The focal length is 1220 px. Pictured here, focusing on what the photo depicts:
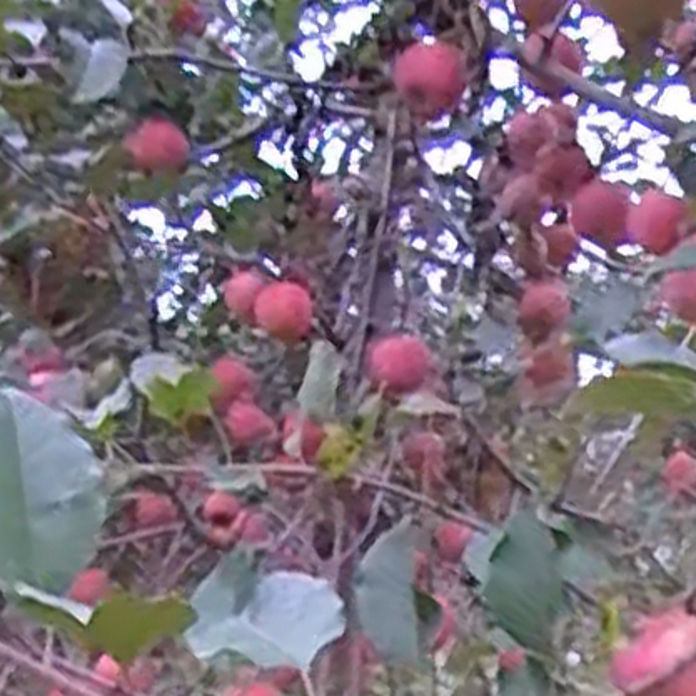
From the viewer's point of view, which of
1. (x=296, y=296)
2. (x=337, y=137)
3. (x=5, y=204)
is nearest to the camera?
(x=5, y=204)

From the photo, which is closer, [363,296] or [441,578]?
[441,578]

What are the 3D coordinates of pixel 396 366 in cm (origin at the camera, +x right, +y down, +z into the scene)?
(7.2, 2.7, 181.4)

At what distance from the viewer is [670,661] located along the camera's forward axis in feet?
2.370

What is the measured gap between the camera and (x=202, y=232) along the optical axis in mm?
2743

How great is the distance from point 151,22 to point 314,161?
100.9 cm

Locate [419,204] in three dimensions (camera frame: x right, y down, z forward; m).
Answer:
(0.133, -0.266, 2.243)

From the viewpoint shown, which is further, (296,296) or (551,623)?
(296,296)

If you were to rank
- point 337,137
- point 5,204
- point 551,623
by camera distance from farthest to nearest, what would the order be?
point 337,137, point 5,204, point 551,623

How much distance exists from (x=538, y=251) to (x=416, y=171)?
273 millimetres

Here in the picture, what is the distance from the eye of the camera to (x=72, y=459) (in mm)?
516

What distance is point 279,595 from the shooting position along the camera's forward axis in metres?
0.596

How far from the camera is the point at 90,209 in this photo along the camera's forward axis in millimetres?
1555

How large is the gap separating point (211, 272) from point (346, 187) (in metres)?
0.793

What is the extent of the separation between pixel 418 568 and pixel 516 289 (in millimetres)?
1490

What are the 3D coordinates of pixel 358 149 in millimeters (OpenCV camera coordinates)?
(18, -363, 2212)

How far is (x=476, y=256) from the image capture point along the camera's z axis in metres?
2.190

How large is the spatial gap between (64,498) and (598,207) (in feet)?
4.079

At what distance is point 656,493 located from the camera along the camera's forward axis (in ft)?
2.547

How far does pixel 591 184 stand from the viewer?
1.631 meters

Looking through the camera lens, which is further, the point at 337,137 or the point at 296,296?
the point at 337,137

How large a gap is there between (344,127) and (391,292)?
31.2cm

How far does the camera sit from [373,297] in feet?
7.311
